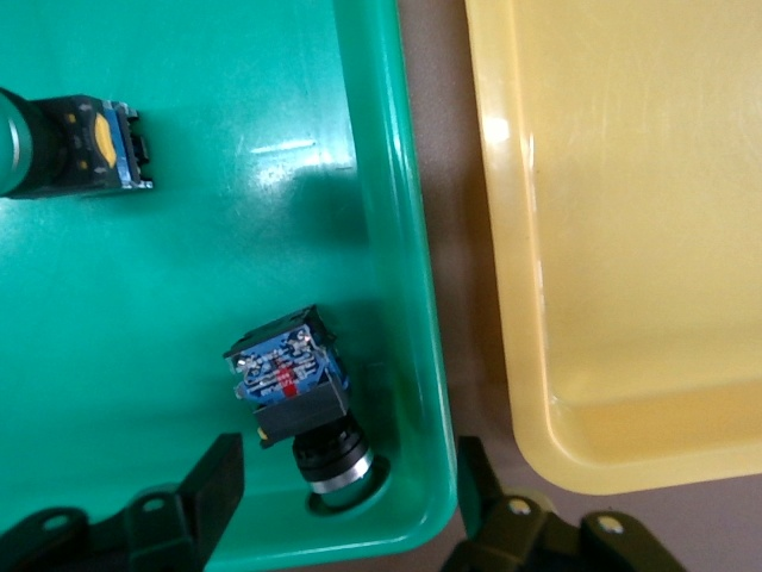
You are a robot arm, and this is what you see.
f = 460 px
### Vertical offset of the green button w.r.t. gripper axis, tool frame. Use mm. A rough figure will do.
up by 95

### Which side would I find the yellow tray at (x=620, y=107) on relative to my fingers, left or right?
right

### Under 43 millimetres from my fingertips to the green tray at (x=283, y=207)? Return a boolean.
False

